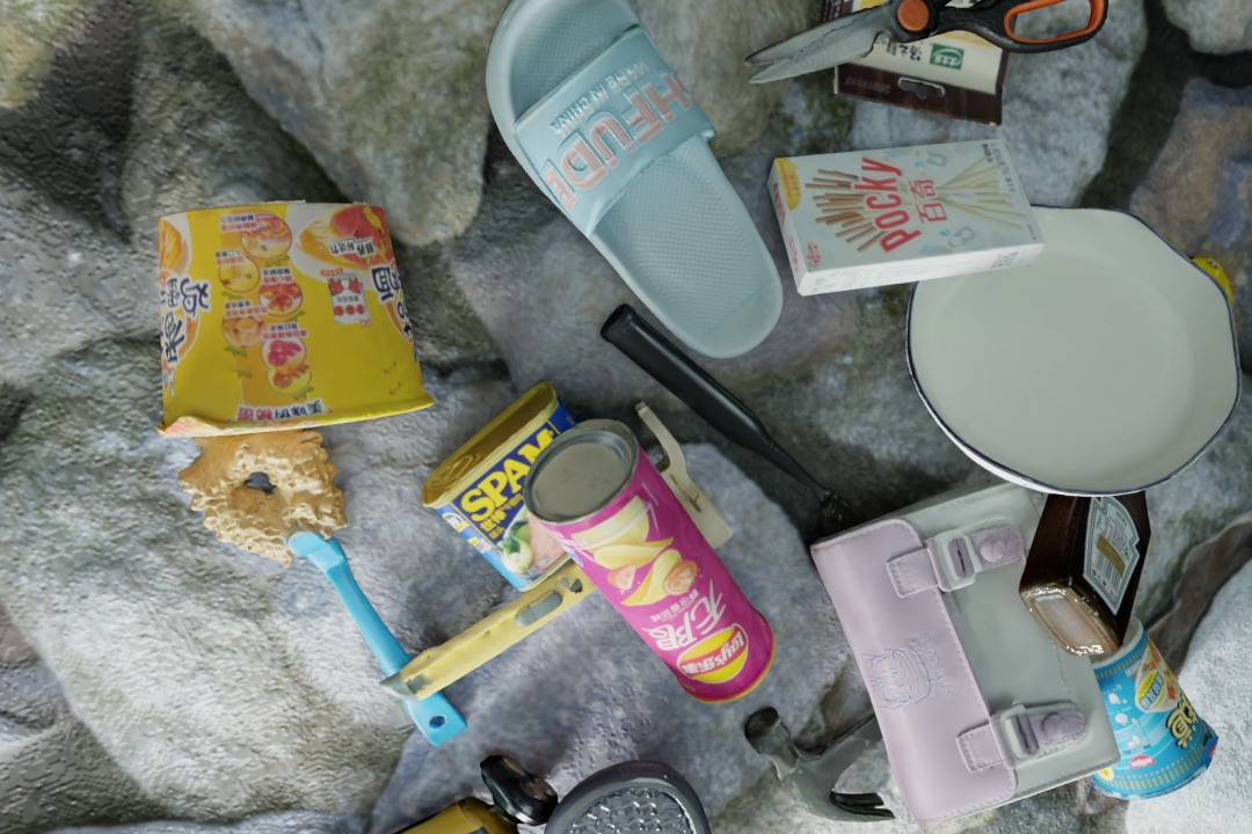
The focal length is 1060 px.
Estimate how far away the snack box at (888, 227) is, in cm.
65.9
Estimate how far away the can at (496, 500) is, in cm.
64.8
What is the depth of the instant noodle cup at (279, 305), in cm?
55.6
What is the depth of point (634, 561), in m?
0.597
